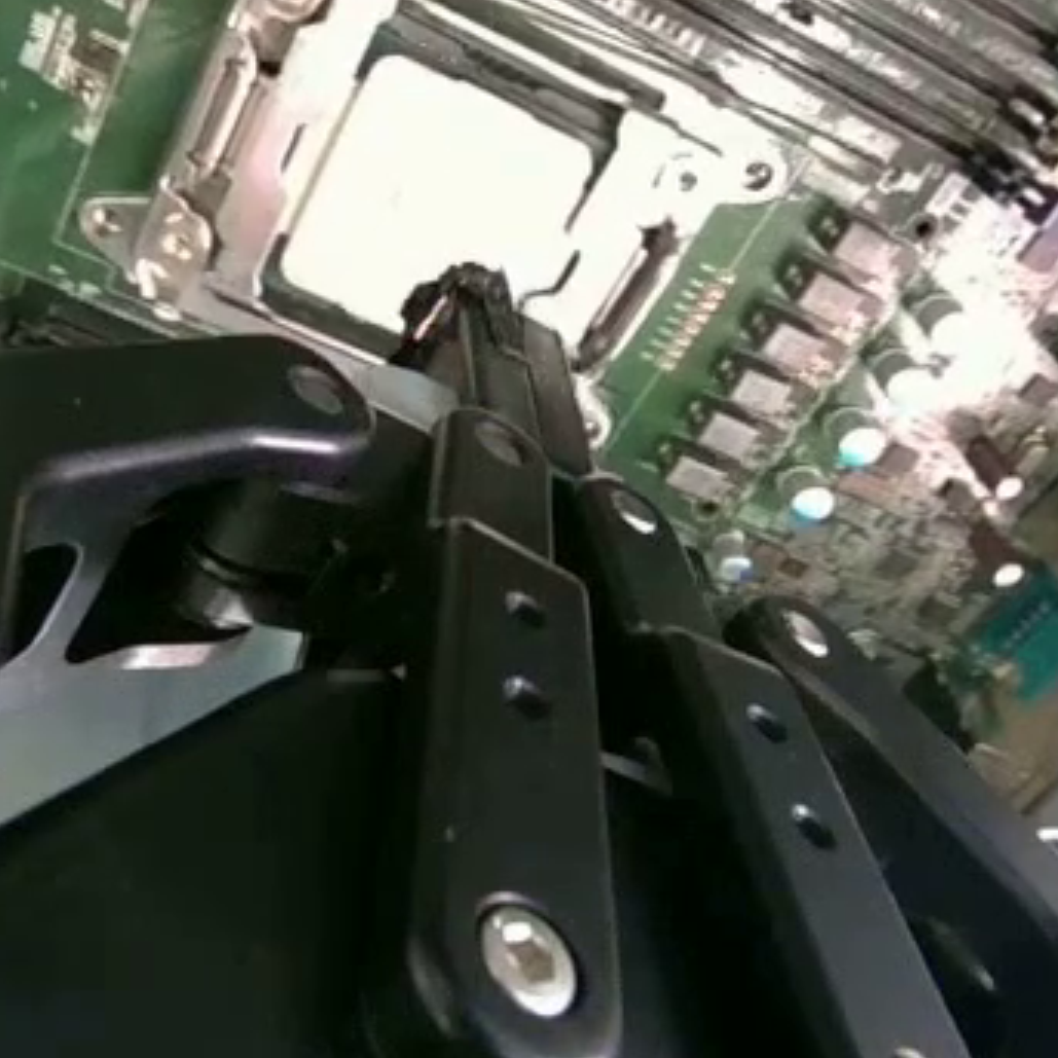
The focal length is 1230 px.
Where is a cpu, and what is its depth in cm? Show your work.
Location: (433, 186)
Opposite edges: (327, 157), (556, 272)
Apparent size = √((556 - 327)² + (272 - 157)²) = 256 px
Actual size ≈ 4.3 cm
Distance from the camera = focal length · actual size / apparent size = 1230 · 4.3 / 256 = 20.7 cm
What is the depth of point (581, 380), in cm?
22.3
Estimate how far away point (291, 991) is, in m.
0.07
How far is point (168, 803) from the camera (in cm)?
7.3
